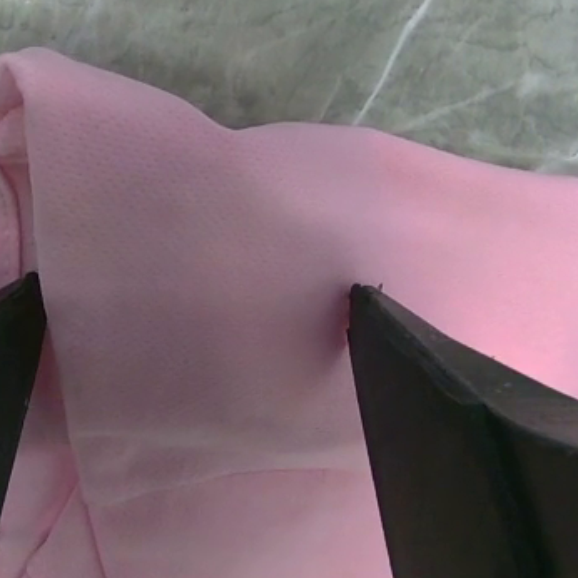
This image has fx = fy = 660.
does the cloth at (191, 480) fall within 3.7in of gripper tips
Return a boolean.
True
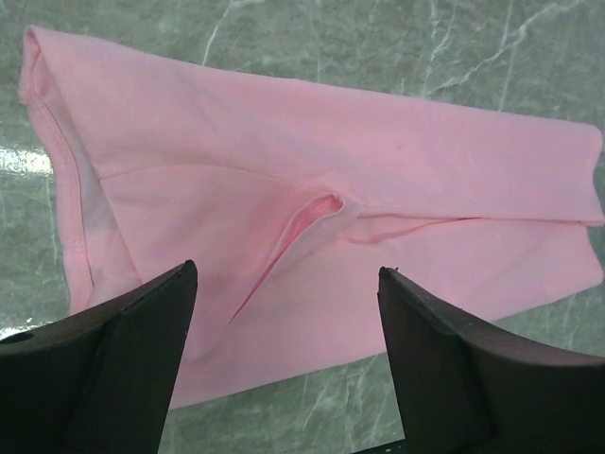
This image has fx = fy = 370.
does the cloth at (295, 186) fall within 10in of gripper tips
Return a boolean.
True
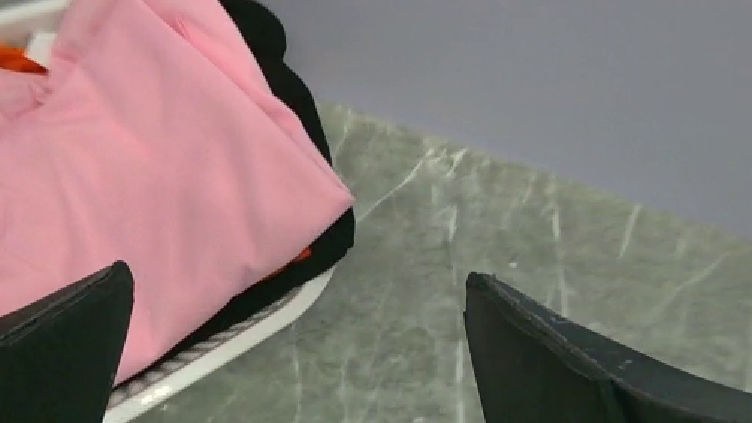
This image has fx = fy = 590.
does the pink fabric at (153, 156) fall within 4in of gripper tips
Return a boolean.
False
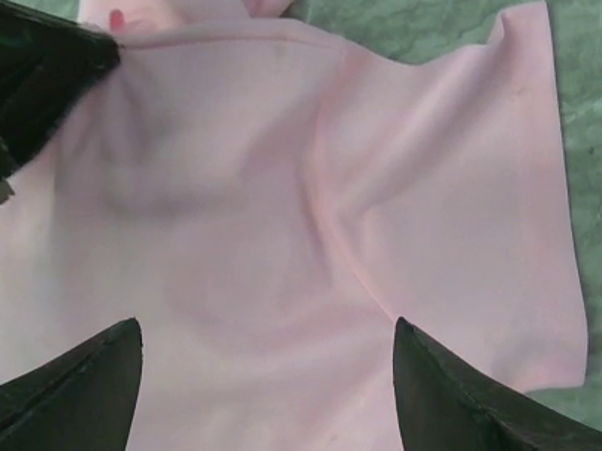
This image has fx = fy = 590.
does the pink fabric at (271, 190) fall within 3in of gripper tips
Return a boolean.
False
